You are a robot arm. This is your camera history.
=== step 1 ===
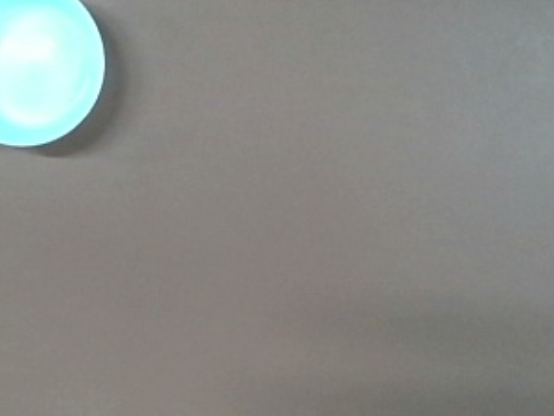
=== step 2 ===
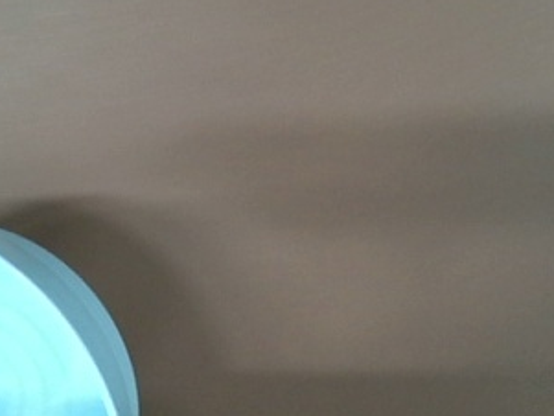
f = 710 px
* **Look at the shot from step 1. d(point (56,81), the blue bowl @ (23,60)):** 0.030 m
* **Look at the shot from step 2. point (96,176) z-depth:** 0.204 m
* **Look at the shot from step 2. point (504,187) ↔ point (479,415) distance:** 0.067 m
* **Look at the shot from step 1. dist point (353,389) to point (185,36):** 0.313 m
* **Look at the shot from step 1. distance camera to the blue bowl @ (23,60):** 0.523 m
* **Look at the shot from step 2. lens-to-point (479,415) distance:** 0.216 m
